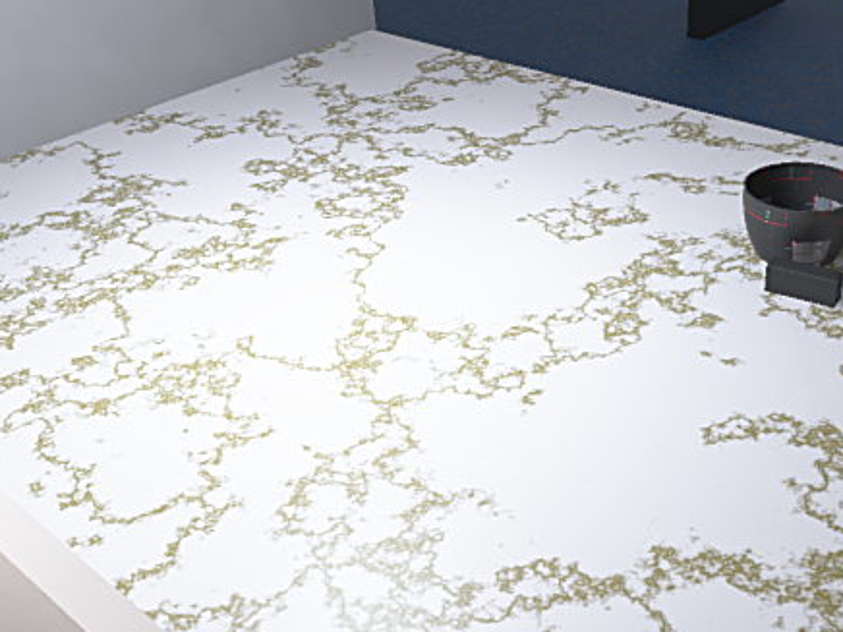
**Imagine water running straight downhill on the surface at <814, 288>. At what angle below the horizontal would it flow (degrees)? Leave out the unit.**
89

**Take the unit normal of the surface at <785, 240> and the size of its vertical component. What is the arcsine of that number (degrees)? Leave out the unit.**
11

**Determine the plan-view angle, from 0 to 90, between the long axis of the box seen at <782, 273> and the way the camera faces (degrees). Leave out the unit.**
50

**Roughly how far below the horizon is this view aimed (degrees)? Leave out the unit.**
31

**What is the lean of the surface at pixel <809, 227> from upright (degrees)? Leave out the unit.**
4

